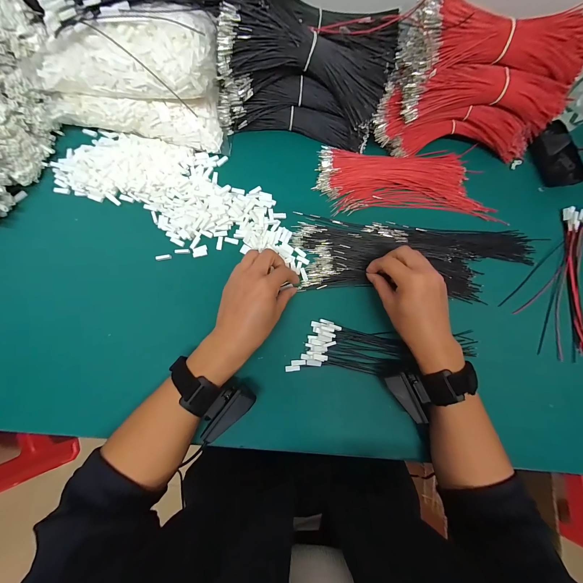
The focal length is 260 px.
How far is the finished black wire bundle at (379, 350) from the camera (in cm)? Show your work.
Edges: (304, 346), (475, 353)
True size ≈ 23.6 cm
Size in pixels = sqrt((475 - 304)^2 + (353 - 346)^2) = 171 px
Depth = focal length * true size / size in pixels = 260 * 23.6 / 171 = 35.9 cm
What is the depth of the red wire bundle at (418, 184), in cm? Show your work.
Edges: (318, 155), (500, 221)
True size ≈ 29.8 cm
Size in pixels = sqrt((500 - 318)^2 + (221 - 155)^2) = 194 px
Depth = focal length * true size / size in pixels = 260 * 29.8 / 194 = 39.9 cm
